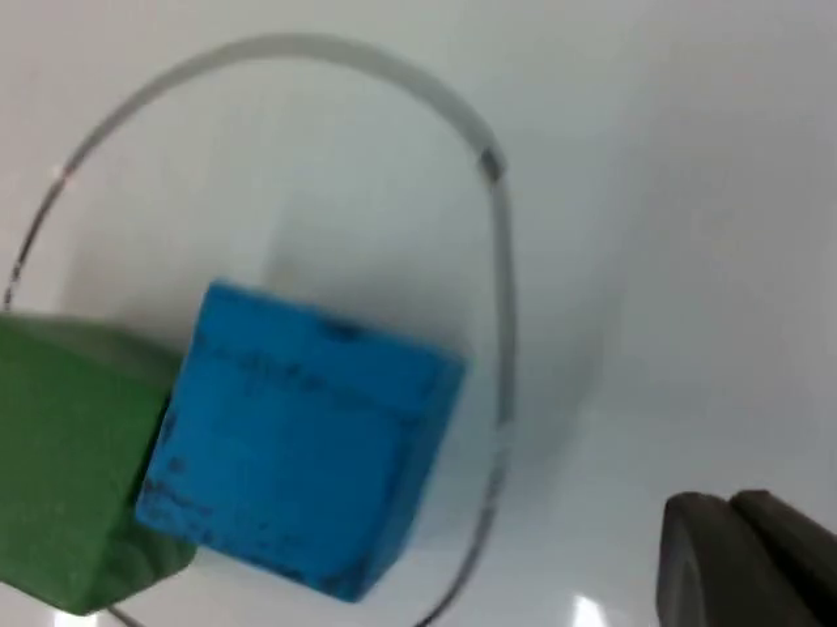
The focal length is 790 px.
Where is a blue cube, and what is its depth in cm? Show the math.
Position in the image: (306, 421)
Endpoints: (171, 399), (421, 485)
Size in pixels = √((421 − 171)² + (485 − 399)²) = 264 px
Real size ≈ 6.1 cm
Distance from the camera = focal length × real size / size in pixels = 790 × 6.1 / 264 = 18.3 cm
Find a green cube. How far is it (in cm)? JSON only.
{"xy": [85, 385], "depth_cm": 18.2}
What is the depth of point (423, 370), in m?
0.17
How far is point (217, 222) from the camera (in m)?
0.23
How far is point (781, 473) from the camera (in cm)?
20.1
